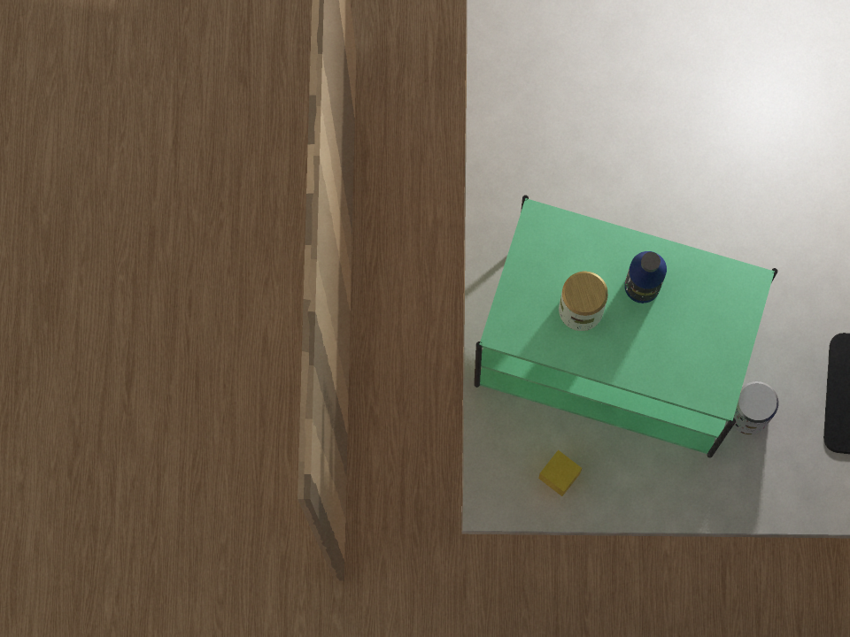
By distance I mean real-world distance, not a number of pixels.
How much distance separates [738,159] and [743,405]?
0.501 metres

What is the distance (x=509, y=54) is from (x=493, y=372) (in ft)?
2.021

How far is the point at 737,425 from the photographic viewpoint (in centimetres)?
356.4

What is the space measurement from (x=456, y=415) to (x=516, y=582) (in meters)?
0.374

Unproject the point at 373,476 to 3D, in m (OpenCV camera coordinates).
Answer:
(-0.109, 0.332, 4.226)

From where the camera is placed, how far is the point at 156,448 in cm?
424.7

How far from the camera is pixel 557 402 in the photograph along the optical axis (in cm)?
359.6

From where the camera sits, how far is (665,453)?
3583 millimetres

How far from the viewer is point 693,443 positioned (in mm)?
3573

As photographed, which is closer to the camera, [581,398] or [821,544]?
[581,398]

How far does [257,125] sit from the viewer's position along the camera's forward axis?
4.426 m

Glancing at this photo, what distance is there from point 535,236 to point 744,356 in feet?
1.312

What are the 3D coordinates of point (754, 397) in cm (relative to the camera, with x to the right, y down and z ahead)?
(57.2, 13.8, 349.4)

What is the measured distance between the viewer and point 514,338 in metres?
3.331

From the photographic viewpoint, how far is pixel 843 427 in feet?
11.748

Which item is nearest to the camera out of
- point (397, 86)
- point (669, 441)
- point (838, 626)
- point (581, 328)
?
point (581, 328)

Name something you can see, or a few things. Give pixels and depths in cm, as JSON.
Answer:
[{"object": "can", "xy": [755, 407], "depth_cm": 349.0}]
